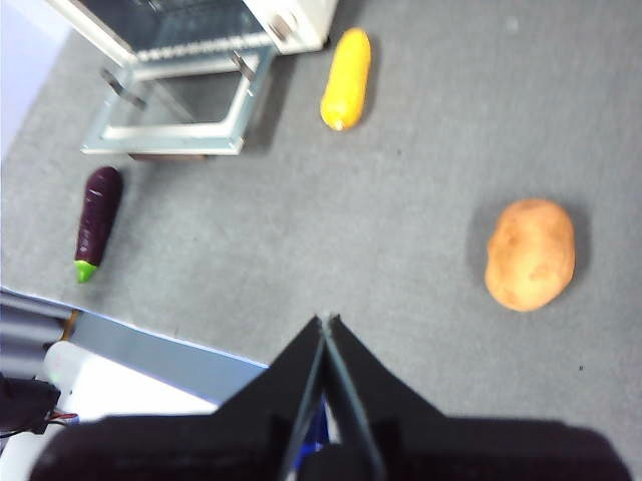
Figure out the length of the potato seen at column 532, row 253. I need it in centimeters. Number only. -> 9
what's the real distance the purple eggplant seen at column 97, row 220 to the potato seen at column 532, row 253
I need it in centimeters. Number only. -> 55
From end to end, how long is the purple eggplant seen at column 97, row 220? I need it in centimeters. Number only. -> 17
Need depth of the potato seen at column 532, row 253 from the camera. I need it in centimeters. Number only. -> 34
